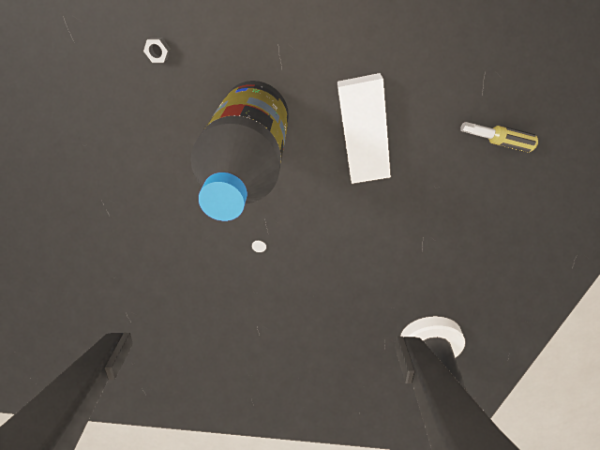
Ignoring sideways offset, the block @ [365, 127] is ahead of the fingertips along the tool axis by 271 mm.
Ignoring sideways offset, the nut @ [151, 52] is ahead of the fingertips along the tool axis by 286 mm.
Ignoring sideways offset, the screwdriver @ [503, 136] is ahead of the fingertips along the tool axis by 269 mm.
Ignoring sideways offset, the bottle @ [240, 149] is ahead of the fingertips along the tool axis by 156 mm.
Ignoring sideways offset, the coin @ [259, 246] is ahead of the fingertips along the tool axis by 313 mm.
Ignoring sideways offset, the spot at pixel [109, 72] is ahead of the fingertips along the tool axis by 297 mm.
